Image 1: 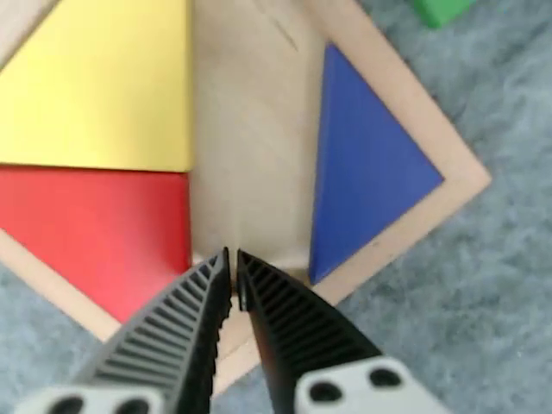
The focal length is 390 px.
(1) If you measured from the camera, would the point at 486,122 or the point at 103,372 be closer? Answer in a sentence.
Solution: It's the point at 103,372.
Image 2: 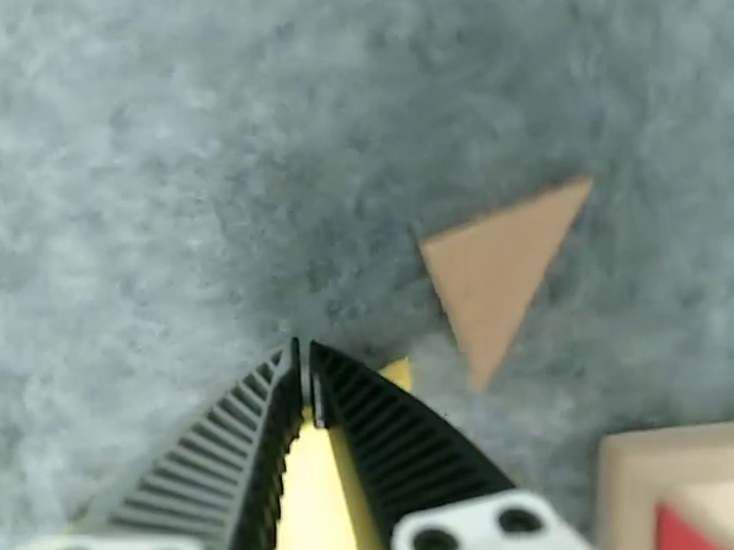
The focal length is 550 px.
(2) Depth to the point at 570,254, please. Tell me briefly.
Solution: Approximately 0.128m.
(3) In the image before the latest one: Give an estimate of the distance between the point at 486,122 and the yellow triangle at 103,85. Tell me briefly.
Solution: Approximately 0.104m.
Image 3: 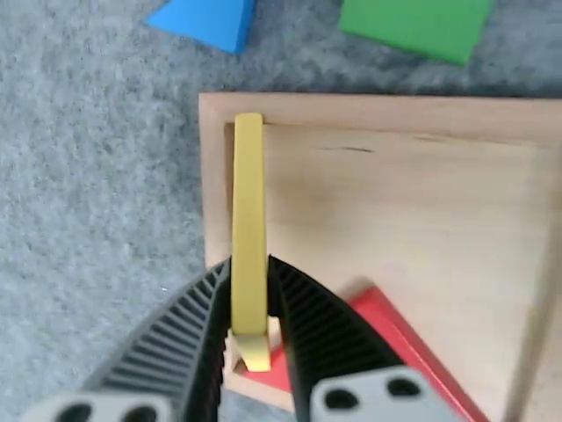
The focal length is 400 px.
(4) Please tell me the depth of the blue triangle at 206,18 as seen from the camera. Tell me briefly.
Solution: Approximately 0.128m.
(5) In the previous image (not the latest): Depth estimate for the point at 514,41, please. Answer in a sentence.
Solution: It's roughly 0.119m from the lens.
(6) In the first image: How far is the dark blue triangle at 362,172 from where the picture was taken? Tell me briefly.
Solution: About 0.108m from the camera.
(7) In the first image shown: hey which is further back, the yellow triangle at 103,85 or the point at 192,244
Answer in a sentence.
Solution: The point at 192,244 is the farther one.
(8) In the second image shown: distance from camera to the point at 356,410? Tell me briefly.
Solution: About 0.105m.
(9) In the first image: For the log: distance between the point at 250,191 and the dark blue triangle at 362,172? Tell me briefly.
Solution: Close to 0.033m.
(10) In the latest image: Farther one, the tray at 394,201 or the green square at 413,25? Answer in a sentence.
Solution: The tray, it's more distant.
